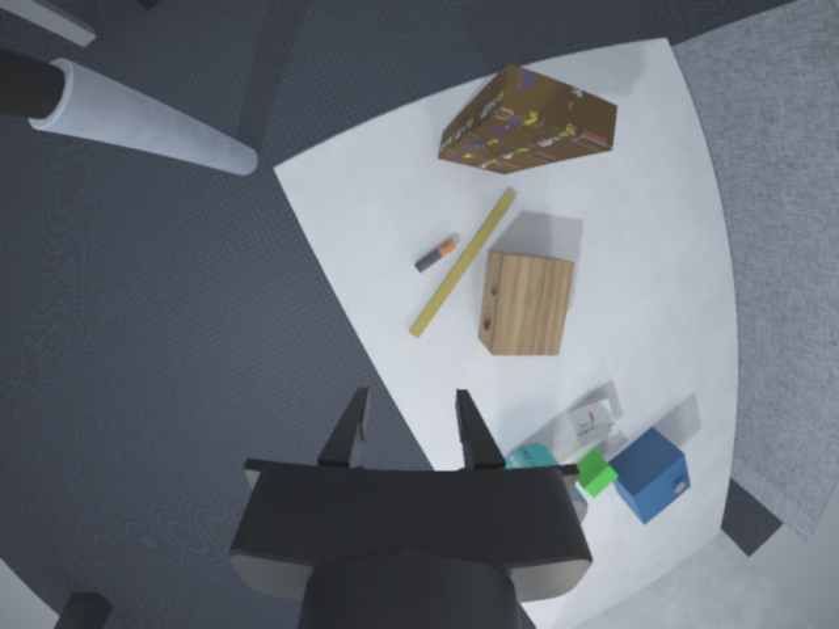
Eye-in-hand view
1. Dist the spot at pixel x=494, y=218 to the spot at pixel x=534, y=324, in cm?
11.0 cm
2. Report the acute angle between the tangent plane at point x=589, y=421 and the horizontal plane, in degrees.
25 degrees
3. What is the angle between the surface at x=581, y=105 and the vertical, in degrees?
90 degrees
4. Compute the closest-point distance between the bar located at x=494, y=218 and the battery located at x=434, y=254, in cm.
1.0 cm
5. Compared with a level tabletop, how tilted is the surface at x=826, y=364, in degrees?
90 degrees
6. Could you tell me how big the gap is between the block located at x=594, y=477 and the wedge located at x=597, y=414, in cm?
1.8 cm
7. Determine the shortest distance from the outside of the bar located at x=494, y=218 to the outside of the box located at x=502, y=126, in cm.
1.6 cm
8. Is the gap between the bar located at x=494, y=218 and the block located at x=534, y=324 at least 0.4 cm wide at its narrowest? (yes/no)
Yes
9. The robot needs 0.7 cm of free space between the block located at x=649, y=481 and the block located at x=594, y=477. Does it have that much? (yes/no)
Yes
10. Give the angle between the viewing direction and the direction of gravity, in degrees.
17 degrees
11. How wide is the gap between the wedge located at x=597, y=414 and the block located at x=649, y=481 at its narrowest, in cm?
6.3 cm
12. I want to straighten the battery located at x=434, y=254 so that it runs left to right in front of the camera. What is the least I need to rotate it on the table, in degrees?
36 degrees
